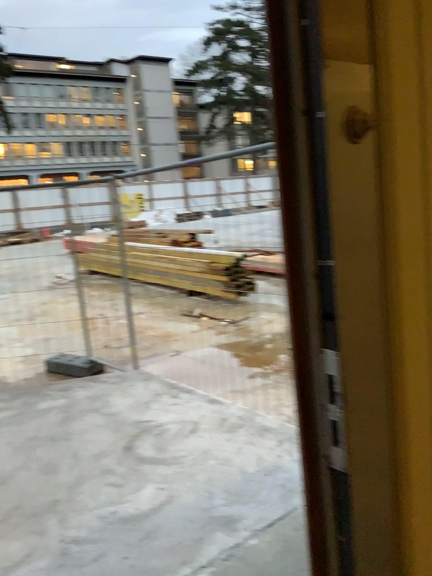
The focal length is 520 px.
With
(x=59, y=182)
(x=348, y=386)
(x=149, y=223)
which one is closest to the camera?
(x=348, y=386)

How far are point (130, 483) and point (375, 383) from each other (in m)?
2.02

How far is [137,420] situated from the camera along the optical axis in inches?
135

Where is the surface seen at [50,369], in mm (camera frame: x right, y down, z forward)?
(-1478, 723, 4608)

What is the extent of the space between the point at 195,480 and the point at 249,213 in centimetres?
156

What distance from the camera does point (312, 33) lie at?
0.81 m

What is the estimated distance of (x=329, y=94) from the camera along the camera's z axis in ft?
2.78

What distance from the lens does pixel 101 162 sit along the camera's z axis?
4055 mm

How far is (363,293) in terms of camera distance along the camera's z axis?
91 centimetres

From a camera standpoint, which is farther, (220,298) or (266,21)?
(220,298)

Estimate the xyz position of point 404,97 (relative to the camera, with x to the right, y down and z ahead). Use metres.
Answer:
(0.35, -0.35, 0.94)

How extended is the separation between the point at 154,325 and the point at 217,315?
0.87 m

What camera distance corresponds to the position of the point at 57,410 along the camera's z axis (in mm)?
3776

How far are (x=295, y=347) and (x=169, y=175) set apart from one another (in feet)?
9.64

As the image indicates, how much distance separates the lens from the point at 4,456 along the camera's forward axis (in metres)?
3.14

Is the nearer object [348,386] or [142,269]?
[348,386]

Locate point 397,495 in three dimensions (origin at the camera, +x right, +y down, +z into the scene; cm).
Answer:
(37, 43, 108)

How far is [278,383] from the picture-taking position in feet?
11.8

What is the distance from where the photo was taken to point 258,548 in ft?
6.64

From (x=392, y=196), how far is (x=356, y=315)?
0.25 m

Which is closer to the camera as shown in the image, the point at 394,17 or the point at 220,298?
the point at 394,17

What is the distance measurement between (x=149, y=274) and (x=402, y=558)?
3.19 m

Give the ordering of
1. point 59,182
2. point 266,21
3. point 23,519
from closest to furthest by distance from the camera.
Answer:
point 266,21, point 23,519, point 59,182
